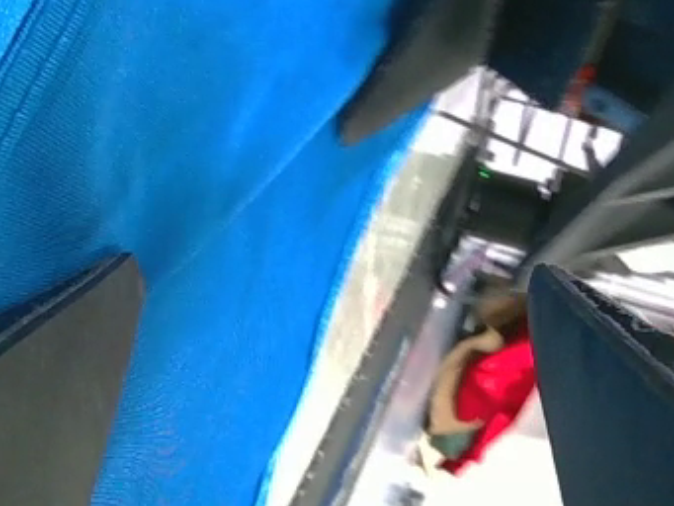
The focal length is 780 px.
Seen from the camera, the spot at [157, 127] lies at a depth of 15.0 centimetres.
The z-distance from the camera to the spot at [611, 317] is 11.3 centimetres.
Along the camera's viewing axis, the spot at [107, 253] is 14.7 centimetres out.
Between the spot at [246, 147] and the spot at [669, 360], the one lying at greater depth is the spot at [246, 147].
Between the spot at [453, 340] and the spot at [143, 404], the object deeper in the scene is the spot at [453, 340].
